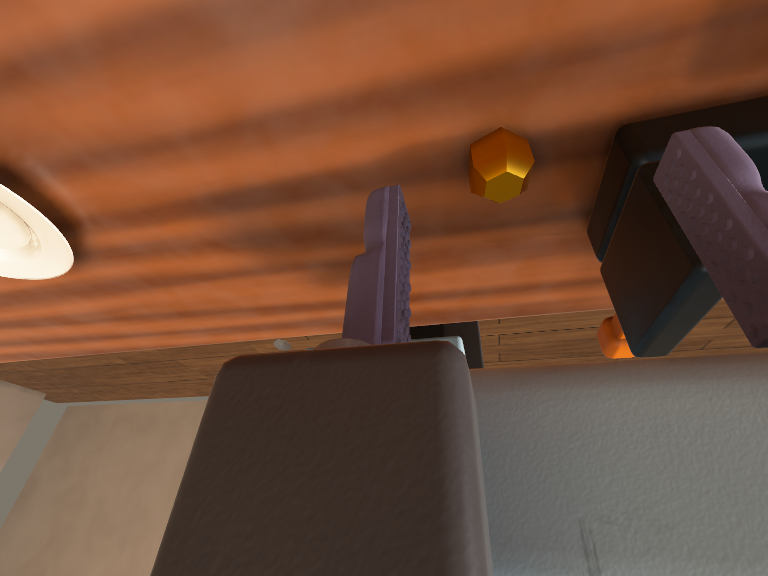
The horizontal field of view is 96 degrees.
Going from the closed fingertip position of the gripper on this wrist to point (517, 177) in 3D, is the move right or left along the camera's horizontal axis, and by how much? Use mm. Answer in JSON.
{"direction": "right", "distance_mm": 73}

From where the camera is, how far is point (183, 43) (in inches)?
7.43

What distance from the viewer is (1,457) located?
10.690 ft

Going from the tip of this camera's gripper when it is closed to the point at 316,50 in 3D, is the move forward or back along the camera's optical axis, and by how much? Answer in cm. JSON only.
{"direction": "forward", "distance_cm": 7.4}

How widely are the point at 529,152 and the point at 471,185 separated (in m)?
0.039

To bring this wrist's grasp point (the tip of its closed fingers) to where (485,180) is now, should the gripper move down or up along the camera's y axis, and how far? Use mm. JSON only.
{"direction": "up", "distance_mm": 38}

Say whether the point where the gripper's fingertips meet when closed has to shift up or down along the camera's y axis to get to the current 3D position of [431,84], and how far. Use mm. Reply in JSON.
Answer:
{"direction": "up", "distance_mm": 89}

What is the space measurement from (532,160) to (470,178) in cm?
3.9

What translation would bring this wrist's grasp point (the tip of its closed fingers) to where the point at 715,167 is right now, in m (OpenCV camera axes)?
(0.070, 0.000, -0.033)

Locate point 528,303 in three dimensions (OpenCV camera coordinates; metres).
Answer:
(0.160, 0.017, 0.387)

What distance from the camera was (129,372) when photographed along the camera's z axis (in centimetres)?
298.1

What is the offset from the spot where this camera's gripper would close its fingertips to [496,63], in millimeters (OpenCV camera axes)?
(54, -94, 75)

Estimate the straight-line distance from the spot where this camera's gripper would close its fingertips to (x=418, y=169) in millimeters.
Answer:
146

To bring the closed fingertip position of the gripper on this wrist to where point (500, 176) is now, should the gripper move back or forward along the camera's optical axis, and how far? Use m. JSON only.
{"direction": "forward", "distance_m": 0.096}

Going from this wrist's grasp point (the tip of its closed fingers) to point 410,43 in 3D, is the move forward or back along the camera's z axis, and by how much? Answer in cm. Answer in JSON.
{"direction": "forward", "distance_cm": 6.9}

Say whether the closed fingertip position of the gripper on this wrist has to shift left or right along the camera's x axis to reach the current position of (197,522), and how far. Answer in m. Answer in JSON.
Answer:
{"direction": "left", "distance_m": 0.026}

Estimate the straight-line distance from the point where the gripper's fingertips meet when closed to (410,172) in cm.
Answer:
14.7

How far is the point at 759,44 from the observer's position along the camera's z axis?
17.8 cm

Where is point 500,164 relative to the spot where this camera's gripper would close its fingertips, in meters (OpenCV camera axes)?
(0.062, -0.046, 0.094)

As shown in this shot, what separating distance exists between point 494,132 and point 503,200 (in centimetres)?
4.3
